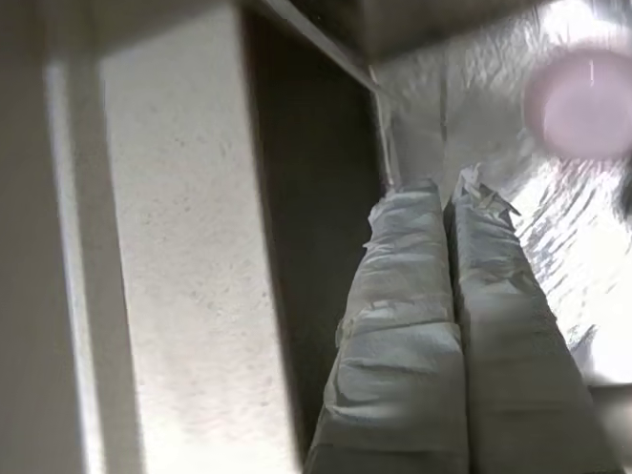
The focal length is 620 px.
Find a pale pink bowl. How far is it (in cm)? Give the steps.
Pixel: (593, 91)
Edges: (591, 47), (591, 158)
Apparent size = 158 − 47 = 111 px
True size ≈ 10.5 cm
Depth = focal length × true size / apparent size = 620 × 10.5 / 111 = 58.6 cm
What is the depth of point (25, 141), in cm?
50.4
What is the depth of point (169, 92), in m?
0.52
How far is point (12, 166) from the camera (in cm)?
49.0
